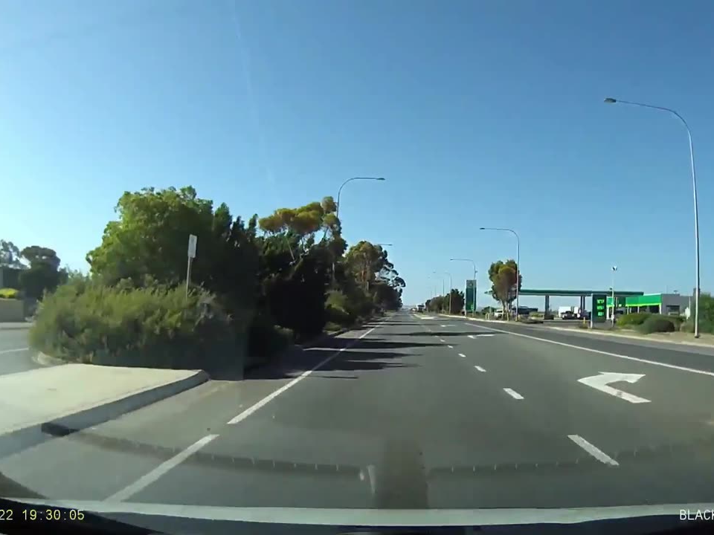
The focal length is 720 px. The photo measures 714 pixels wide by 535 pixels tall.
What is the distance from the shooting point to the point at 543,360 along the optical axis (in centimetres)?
2303

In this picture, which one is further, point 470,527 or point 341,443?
point 341,443

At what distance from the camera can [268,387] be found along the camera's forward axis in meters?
15.8

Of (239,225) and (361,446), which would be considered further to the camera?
(239,225)

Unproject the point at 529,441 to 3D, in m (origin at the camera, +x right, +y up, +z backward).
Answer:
(2.18, -2.20, -8.99)

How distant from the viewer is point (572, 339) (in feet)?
134

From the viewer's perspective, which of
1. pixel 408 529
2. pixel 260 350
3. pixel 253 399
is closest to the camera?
pixel 408 529

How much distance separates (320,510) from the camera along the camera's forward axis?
5.60m

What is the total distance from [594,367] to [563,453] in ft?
43.2

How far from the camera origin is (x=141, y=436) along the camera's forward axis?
954cm

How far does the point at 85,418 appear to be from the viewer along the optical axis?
10.5 metres

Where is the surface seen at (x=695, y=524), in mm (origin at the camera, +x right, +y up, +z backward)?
(2328, -1772, -4817)

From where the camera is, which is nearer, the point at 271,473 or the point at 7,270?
the point at 271,473

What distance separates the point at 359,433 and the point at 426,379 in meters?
7.75

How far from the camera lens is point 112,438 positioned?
30.8 ft

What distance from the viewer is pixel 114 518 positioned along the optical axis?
5.11 m

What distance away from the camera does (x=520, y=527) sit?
4834mm

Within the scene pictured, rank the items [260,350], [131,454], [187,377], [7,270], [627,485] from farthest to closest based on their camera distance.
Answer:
[7,270] → [260,350] → [187,377] → [131,454] → [627,485]

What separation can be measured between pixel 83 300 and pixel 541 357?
1482cm

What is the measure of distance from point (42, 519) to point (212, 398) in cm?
880

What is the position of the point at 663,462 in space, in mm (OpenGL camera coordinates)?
(3353, -2142, -7685)

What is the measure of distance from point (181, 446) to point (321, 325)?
95.0ft

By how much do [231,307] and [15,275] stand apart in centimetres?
6734
